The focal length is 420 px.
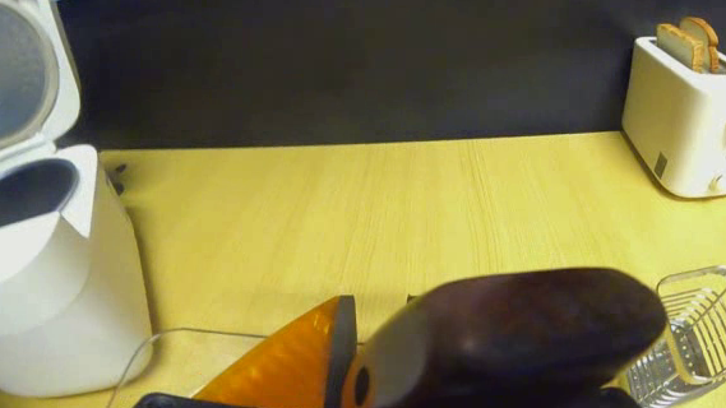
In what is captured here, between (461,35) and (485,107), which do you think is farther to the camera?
(485,107)

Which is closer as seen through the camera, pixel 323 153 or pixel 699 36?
pixel 699 36

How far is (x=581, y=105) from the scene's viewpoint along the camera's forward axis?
0.50 metres

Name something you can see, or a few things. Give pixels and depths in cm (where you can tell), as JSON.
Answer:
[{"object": "white toaster", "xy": [697, 114], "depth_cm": 32.4}, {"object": "cooker", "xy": [21, 286]}, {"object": "yellow wooden table", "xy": [365, 209], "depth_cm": 48.6}, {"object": "clear wire chopstick holder", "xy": [703, 337]}, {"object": "dark wooden spoon", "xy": [518, 349]}]

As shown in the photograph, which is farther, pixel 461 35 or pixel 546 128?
pixel 546 128

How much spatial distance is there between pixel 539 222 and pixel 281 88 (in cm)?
36.5

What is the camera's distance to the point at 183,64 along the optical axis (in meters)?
0.46

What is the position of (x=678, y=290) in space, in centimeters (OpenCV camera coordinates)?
(29.7, 11.2, 30.2)

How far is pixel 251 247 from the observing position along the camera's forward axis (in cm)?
45.7

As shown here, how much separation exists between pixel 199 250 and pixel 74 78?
26.3cm

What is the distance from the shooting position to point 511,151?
53.5 centimetres

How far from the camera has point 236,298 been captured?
396 millimetres

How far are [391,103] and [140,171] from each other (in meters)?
0.44

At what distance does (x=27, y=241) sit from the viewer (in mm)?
184

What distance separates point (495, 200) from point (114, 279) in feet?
1.32

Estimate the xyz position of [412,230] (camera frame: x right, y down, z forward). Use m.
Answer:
(0.054, 0.034, 0.449)

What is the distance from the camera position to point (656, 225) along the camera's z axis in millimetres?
375

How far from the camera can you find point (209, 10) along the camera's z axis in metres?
0.39
